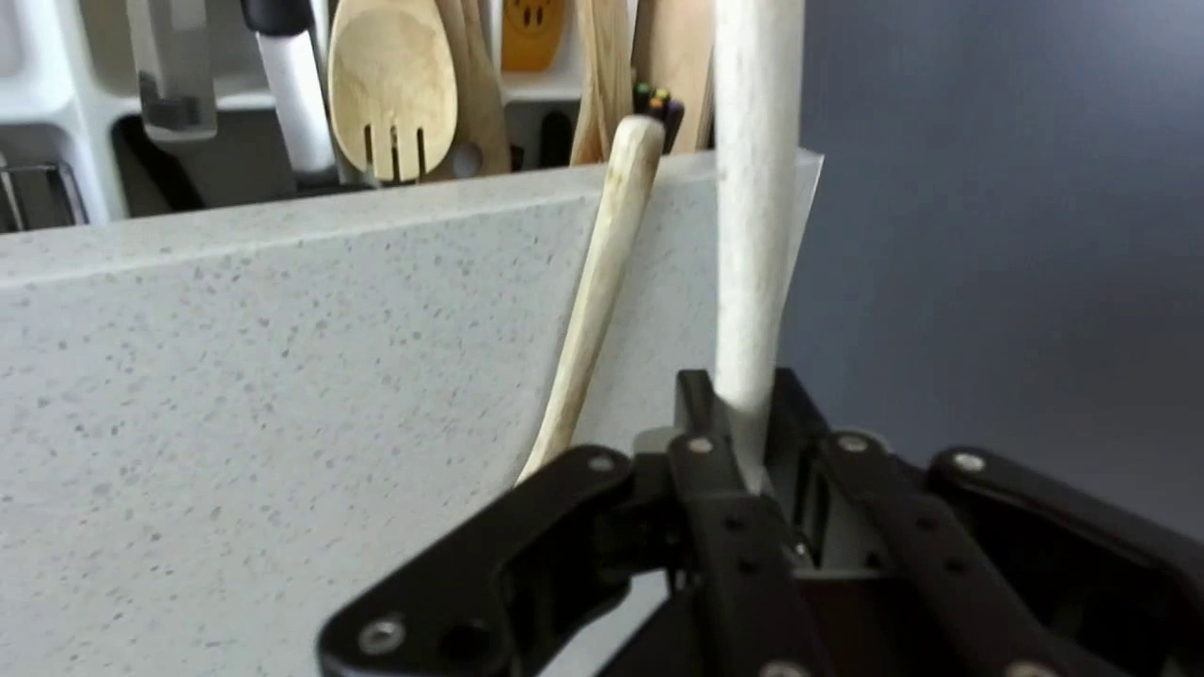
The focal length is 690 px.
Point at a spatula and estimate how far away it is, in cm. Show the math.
Location: (390, 55)
Edges: (329, 90), (456, 90)
Size in the image = 456 - 329 = 127 px
Physical size ~ 5.9 cm
Depth = focal length * physical size / size in the image = 690 * 5.9 / 127 = 32.1 cm
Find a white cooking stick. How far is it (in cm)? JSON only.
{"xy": [637, 147], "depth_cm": 29.5}
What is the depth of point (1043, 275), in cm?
46.9
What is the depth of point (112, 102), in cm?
27.9
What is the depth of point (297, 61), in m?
0.312
